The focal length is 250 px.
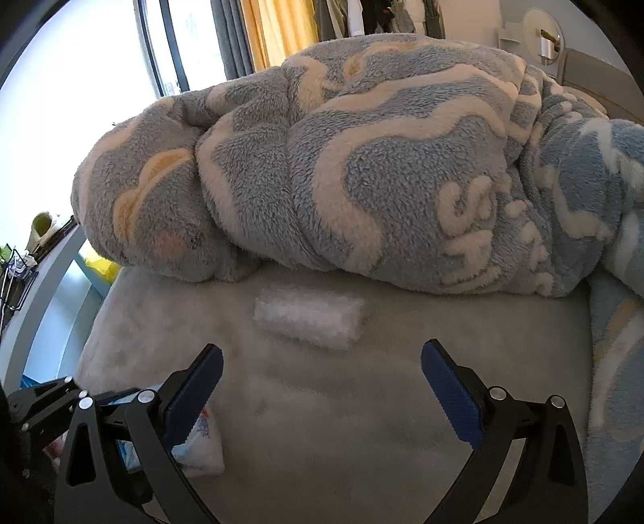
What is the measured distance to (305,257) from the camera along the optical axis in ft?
0.492

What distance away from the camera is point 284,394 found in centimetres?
13.2

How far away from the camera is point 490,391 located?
0.209 feet

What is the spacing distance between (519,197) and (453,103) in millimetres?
93

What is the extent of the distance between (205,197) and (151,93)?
2.219m

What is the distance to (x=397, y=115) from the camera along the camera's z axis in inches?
4.89

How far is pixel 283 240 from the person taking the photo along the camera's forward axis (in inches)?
5.58

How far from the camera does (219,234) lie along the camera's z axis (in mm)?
169

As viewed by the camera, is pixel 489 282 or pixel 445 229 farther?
pixel 489 282

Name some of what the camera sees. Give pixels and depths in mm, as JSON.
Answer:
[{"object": "white bubble-wrap roll", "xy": [307, 318], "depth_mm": 138}, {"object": "pack", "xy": [201, 443], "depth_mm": 94}]

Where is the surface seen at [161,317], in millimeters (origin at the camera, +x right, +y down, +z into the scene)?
(-135, 38, 174)

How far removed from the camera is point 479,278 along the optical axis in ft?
0.467

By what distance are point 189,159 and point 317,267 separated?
121 millimetres

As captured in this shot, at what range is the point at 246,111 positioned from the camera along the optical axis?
14.0cm

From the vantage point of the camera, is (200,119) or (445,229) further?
(200,119)

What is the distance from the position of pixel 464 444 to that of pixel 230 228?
0.194 meters

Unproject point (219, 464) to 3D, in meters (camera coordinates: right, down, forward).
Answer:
(-0.054, 0.101, 0.093)
